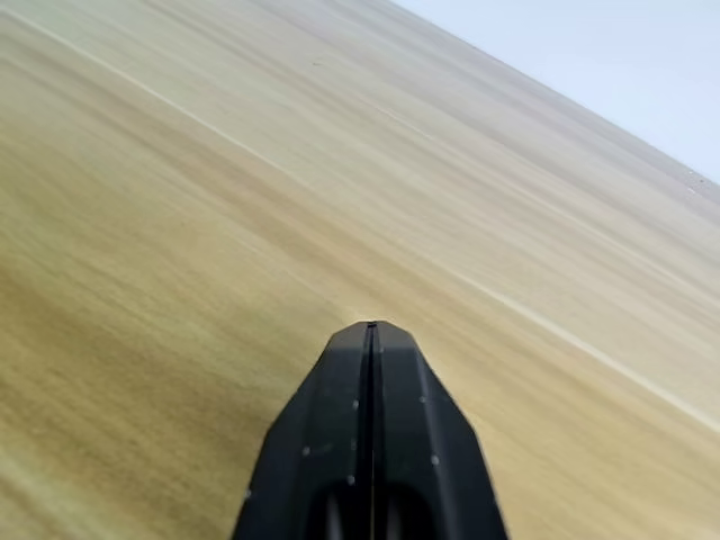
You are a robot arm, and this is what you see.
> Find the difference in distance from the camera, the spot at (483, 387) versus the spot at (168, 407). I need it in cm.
3.0 centimetres.
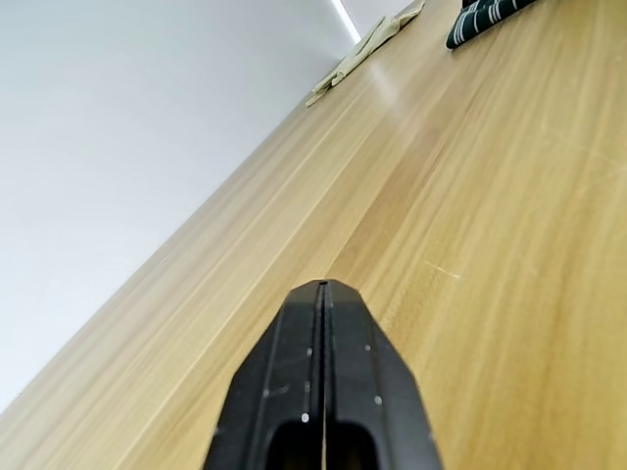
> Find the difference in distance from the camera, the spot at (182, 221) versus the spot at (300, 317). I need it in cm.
61.4 centimetres.
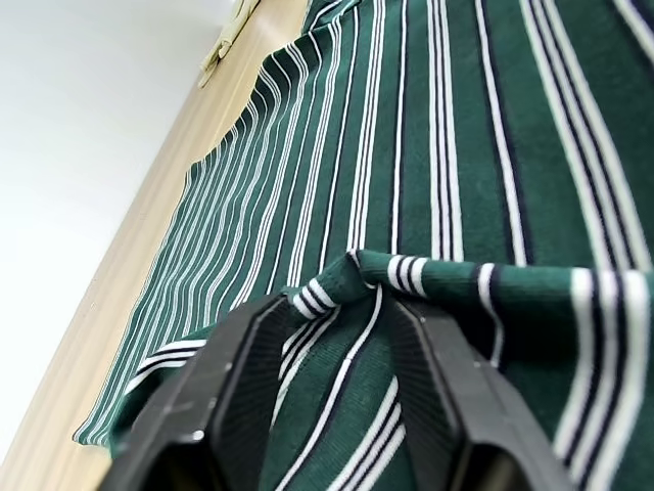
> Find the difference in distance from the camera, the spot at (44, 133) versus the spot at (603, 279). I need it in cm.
52.1 centimetres.
